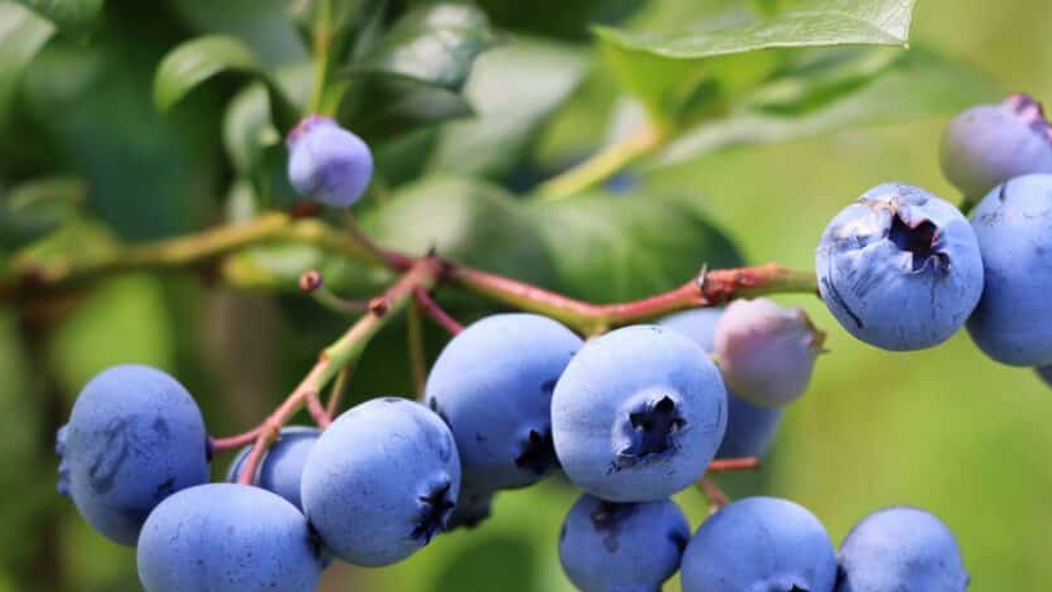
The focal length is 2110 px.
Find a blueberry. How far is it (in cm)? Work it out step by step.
Pixel: (1041, 270)
Edges: (1033, 366), (1048, 175)
Size in pixels = sqrt((1048 - 1033)^2 + (366 - 175)^2) = 192 px
Actual size: about 1.5 cm
Distance from the camera = focal length * actual size / size in pixels = 2110 * 1.5 / 192 = 16.5 cm
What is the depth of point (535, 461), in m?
0.176
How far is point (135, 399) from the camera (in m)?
0.176
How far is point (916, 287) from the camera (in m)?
0.163
